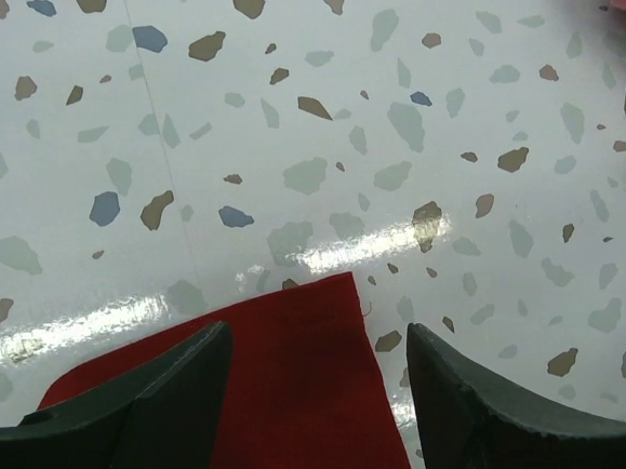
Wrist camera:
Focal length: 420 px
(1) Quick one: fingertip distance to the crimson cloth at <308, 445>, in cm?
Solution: 7.2 centimeters in a straight line.
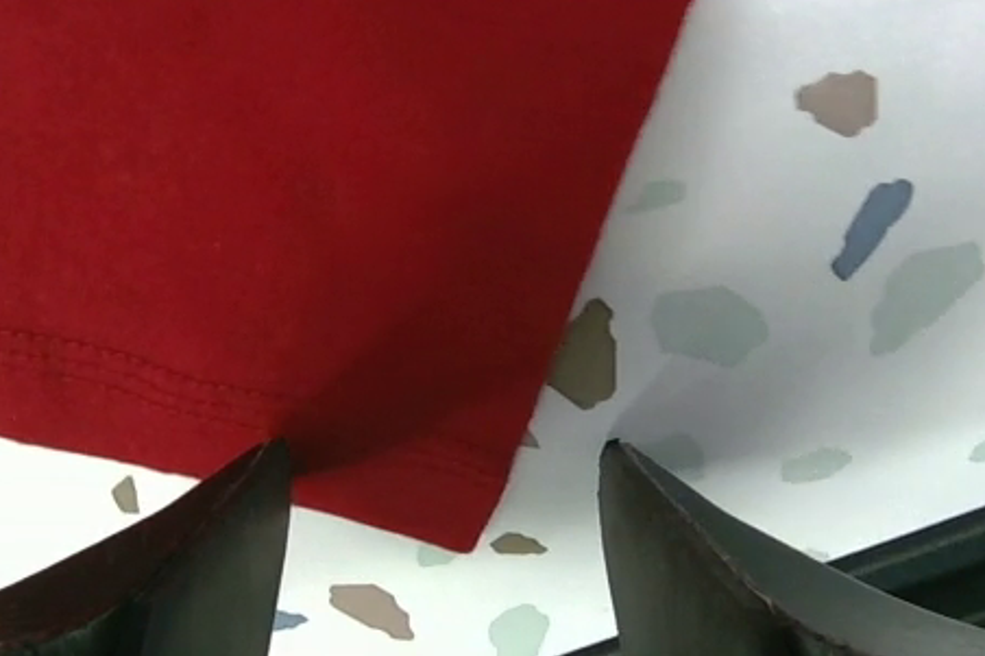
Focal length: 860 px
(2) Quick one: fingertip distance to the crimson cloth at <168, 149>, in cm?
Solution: 6.8 centimeters in a straight line.
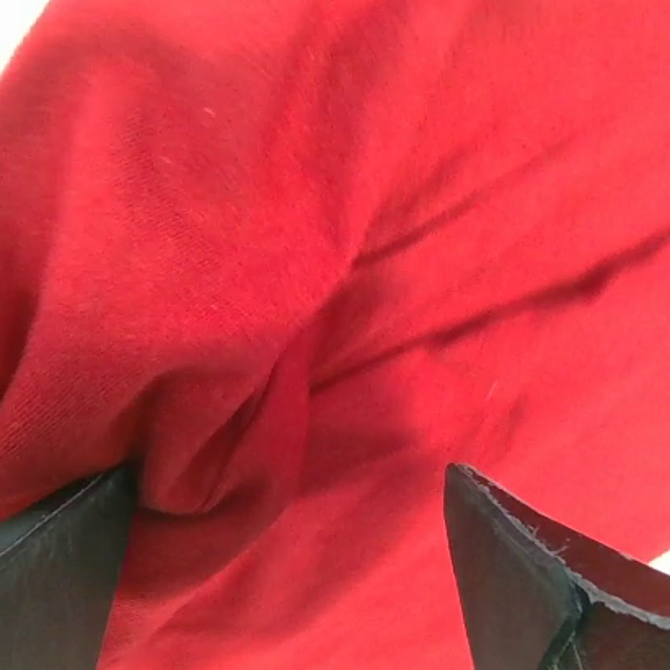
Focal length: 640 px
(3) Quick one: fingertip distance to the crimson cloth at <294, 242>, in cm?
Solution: 5.7 centimeters in a straight line.
